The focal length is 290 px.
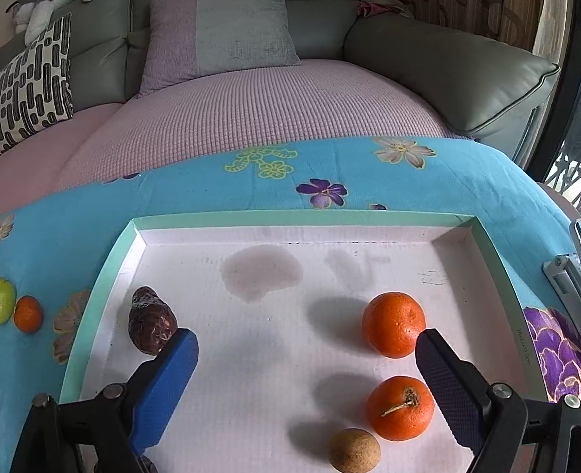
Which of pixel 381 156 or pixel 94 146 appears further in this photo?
pixel 94 146

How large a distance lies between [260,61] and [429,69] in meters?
0.380

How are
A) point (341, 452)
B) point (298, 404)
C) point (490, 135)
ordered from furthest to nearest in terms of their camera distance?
point (490, 135), point (298, 404), point (341, 452)

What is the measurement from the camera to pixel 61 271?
0.219 meters

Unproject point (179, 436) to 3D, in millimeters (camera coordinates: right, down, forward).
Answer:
(-66, 114, 126)

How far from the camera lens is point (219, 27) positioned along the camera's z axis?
0.542m

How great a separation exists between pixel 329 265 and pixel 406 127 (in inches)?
12.66

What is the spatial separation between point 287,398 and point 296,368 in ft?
0.064

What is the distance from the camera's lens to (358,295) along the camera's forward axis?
188 mm

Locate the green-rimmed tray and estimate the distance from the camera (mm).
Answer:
(306,217), 211 mm

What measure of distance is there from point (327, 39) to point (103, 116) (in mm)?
704

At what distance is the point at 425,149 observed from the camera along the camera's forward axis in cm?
32.6

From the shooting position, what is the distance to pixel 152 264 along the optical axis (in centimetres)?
21.5

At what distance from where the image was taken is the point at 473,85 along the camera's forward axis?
0.369 metres

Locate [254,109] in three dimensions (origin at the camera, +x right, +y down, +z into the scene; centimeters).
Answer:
(-5.8, -19.7, 41.1)

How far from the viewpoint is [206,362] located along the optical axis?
160 millimetres

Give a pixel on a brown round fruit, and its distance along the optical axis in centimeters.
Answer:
(354, 450), 10.2 centimeters

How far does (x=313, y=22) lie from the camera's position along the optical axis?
0.692 metres

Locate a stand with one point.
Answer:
(572,296)

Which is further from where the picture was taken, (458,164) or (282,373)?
(458,164)
